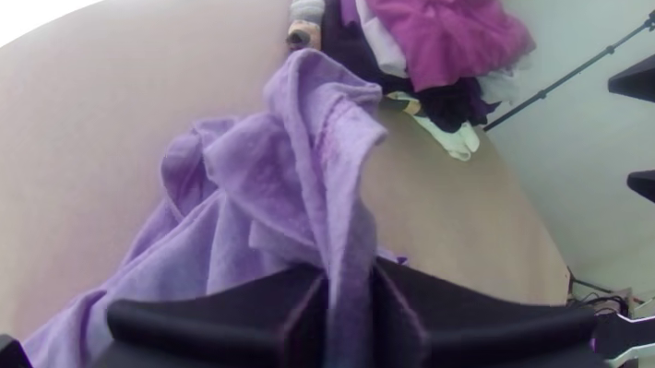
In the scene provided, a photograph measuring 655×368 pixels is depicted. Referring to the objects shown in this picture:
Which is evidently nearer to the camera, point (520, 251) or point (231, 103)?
point (231, 103)

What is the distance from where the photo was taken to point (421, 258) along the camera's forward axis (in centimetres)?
30.1

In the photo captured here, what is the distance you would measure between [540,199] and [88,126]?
6.709 feet

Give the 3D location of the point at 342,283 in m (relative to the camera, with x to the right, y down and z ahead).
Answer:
(0.004, 0.027, 0.084)

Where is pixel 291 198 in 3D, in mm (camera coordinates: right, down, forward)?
(-12, 5, 108)

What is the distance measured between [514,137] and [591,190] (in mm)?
583

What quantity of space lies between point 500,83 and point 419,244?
22.6cm

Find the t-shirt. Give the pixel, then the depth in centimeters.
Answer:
(234, 192), 10.7 centimeters

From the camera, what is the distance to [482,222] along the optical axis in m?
0.380

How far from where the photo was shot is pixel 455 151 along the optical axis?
1.305 ft

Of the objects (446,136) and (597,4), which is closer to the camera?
(446,136)

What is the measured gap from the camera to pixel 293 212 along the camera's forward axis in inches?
4.21

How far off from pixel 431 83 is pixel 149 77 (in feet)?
0.823

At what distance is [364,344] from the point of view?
8.3 cm

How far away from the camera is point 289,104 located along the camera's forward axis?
0.340 feet

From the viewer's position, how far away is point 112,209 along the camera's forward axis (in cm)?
17.9

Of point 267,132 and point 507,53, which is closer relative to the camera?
point 267,132

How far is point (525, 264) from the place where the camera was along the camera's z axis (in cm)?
40.5
